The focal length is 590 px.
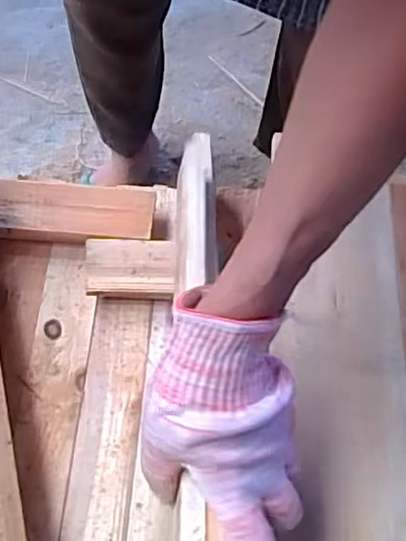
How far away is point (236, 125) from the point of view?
1.04m

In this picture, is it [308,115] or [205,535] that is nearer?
[308,115]

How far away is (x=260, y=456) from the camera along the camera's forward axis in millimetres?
352

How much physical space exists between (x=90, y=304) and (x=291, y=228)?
0.915 feet

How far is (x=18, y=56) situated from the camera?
1.04 meters

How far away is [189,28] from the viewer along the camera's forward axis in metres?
1.14

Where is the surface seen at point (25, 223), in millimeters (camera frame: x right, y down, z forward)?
(-168, -44, 534)

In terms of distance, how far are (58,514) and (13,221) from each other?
0.837 ft

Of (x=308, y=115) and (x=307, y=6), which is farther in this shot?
(x=307, y=6)

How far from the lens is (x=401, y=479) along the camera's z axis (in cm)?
46.4

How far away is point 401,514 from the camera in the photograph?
0.45m

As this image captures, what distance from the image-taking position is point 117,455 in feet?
1.64

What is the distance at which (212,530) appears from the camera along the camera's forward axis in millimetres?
356

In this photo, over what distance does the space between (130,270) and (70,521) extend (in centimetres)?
21.3

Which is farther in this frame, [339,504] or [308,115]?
[339,504]

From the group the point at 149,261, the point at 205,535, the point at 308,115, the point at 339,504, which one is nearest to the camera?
the point at 308,115

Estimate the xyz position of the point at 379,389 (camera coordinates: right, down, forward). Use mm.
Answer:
(131, 90, 487)

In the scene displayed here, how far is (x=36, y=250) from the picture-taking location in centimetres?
55.5

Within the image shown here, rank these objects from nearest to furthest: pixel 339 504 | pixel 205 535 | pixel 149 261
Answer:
pixel 205 535, pixel 339 504, pixel 149 261

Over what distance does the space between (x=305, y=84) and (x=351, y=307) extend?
0.770ft

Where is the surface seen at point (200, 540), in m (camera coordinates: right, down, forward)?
(-0.004, 0.155, 0.357)

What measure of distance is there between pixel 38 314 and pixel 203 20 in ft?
2.67

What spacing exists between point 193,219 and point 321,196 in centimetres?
15.4
